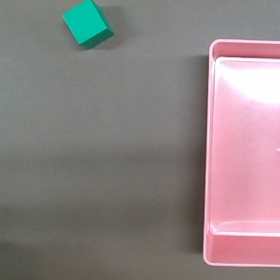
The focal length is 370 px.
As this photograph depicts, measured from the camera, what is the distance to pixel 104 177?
64.2cm

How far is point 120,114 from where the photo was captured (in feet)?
2.050

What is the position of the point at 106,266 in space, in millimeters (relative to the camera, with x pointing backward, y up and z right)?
(-660, -225, -59)

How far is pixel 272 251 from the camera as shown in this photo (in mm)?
554

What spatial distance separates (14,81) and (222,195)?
1.283ft

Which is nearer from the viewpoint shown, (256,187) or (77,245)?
(256,187)

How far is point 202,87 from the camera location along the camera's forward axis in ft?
1.956

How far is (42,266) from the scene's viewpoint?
2.235 ft

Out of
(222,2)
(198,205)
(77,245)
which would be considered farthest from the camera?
(77,245)

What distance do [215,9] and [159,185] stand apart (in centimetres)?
29.7

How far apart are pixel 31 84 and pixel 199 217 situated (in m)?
0.353

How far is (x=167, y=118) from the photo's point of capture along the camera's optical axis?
24.08 inches

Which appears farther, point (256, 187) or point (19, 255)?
point (19, 255)

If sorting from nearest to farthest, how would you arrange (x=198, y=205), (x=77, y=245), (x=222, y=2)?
(x=222, y=2) < (x=198, y=205) < (x=77, y=245)

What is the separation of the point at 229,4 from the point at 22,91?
1.187ft

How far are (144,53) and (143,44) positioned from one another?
0.043 feet

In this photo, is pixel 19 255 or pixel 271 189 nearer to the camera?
pixel 271 189

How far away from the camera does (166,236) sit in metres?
0.635

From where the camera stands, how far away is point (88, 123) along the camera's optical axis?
63.6cm

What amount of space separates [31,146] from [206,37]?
34.1 centimetres

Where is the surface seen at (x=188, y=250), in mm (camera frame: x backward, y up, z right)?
(-631, -194, 85)

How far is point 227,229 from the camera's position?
0.617m

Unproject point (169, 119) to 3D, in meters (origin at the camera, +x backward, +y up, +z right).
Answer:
(-0.611, 0.034, 0.050)
